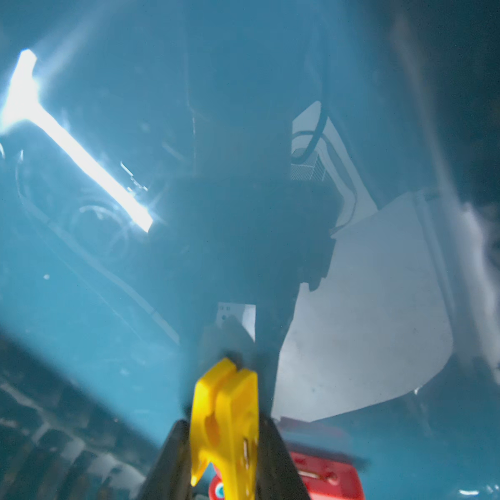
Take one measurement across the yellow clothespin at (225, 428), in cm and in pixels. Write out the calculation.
True span ~ 2.1 cm
Edges: (190, 426), (258, 431)
Span in the image = sqrt((258 - 190)**2 + (431 - 426)**2) = 68 px
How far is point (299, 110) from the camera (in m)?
0.048
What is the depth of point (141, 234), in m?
0.063
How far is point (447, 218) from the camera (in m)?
0.055
